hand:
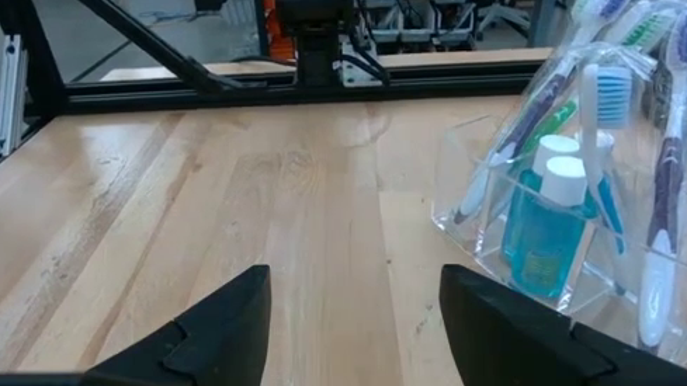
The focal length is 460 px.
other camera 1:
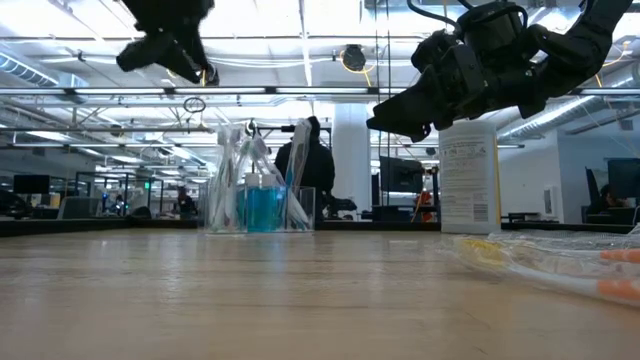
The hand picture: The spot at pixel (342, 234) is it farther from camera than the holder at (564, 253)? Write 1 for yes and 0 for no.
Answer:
1
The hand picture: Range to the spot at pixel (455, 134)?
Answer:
0.502 m
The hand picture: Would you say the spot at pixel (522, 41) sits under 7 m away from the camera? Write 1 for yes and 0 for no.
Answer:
1
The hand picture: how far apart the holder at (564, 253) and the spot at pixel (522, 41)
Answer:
3.366 m
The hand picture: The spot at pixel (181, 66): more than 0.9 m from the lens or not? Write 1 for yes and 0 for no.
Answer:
0
